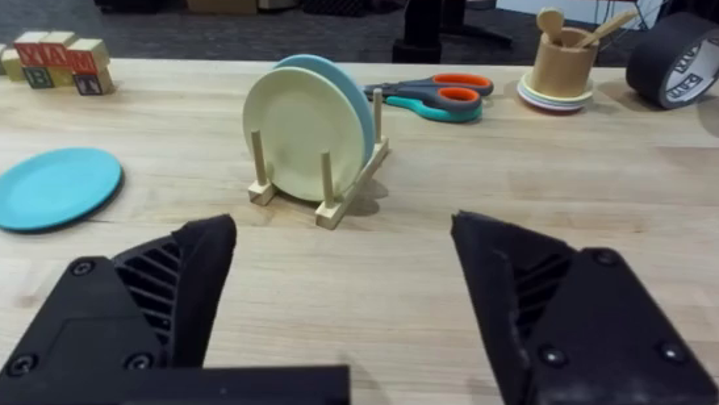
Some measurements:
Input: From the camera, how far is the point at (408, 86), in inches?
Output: 21.6 inches
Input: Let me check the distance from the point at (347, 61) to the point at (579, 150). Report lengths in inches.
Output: 90.5 inches
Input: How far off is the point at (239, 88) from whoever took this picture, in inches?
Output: 22.9 inches
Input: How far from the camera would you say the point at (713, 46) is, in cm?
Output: 52.1 centimetres
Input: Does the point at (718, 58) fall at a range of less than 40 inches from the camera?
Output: yes
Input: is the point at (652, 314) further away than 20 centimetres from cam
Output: no
